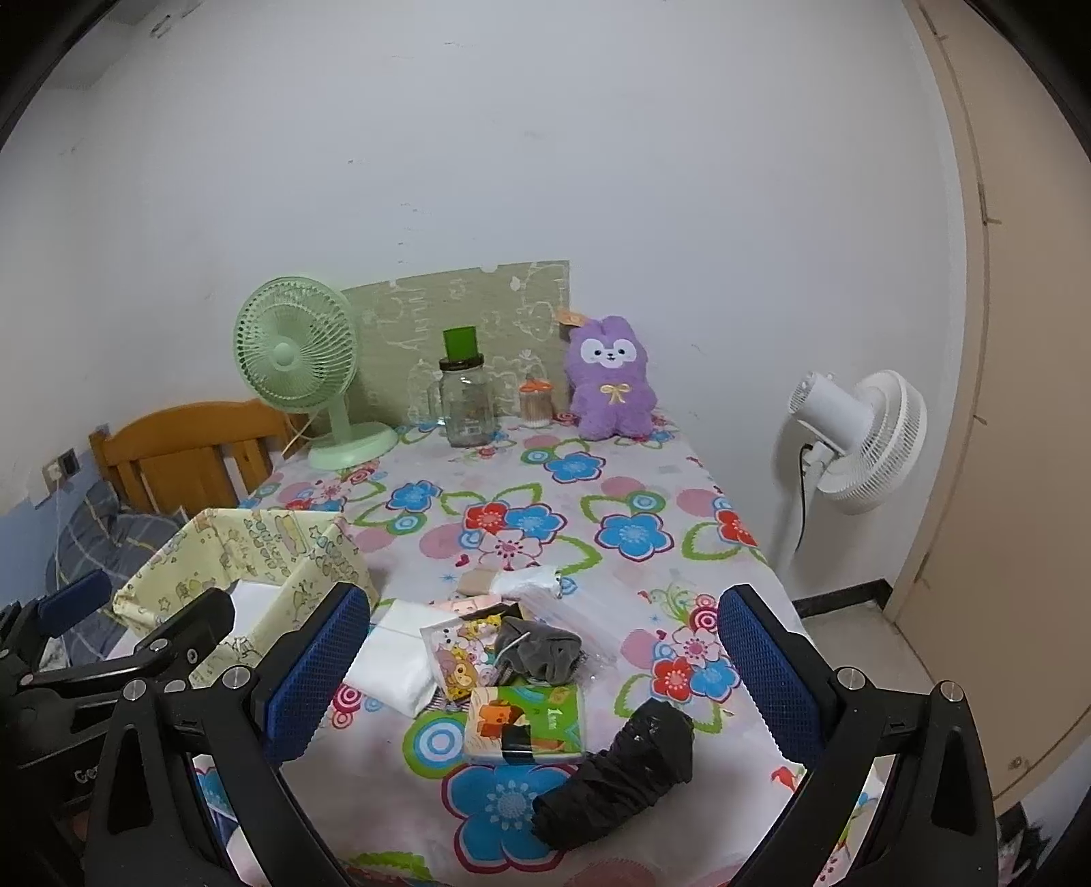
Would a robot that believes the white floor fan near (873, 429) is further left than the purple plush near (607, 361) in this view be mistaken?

yes

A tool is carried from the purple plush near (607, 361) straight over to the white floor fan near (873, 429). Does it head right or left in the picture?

right

